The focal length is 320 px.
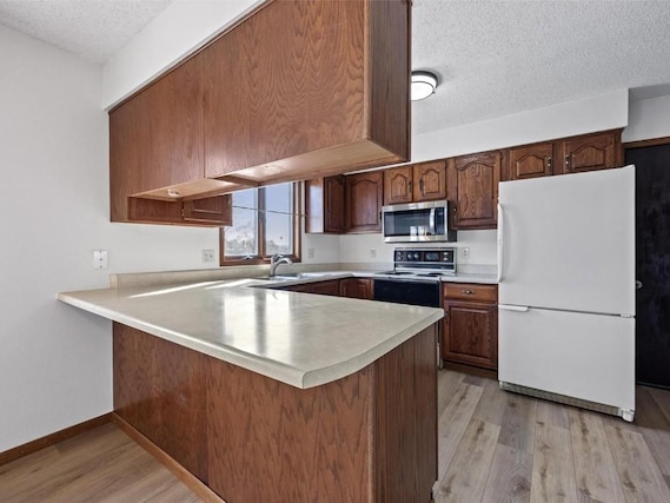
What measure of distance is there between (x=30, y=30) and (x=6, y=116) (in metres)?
0.48

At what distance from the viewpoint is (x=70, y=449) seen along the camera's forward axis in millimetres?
1814

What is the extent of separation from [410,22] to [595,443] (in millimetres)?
2386

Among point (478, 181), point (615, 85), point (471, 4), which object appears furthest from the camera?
point (478, 181)

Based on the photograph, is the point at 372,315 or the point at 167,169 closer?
the point at 372,315

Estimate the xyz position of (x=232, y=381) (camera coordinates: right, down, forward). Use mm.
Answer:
(-416, 527, 1286)

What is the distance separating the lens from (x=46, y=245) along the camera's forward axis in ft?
5.96

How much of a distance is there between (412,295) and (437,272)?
1.49 feet

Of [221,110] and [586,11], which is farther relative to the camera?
[586,11]

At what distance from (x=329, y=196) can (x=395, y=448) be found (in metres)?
2.94

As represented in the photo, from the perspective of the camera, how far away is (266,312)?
1295 mm

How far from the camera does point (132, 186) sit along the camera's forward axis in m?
1.86

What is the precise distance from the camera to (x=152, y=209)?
2.05 meters

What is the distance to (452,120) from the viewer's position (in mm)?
2963

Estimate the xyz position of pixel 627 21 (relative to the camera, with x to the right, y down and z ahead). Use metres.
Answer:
(1.56, -1.22, 1.67)

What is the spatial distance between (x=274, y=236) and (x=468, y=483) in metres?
2.69

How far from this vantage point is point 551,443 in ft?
5.96

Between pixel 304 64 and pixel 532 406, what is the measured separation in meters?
2.60

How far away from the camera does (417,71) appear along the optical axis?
6.97ft

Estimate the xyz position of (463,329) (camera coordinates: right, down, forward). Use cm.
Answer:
(116, 70, 283)

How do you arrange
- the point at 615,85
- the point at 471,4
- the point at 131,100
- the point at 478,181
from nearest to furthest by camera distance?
the point at 471,4, the point at 131,100, the point at 615,85, the point at 478,181

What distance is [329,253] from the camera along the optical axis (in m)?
4.15

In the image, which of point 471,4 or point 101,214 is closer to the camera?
point 471,4
